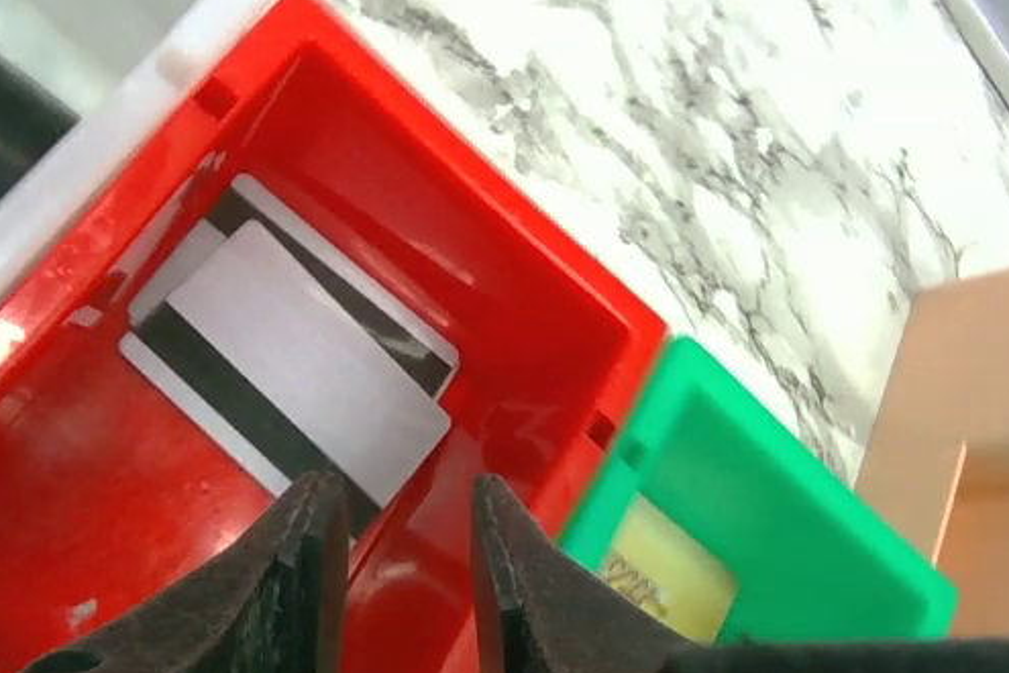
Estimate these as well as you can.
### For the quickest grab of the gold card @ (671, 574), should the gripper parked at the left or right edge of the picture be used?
Right.

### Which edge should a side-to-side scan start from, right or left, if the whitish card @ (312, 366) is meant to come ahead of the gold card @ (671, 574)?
Left.

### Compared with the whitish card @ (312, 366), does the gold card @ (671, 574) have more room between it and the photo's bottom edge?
No.

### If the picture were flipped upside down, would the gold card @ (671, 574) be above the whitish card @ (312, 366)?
Yes.

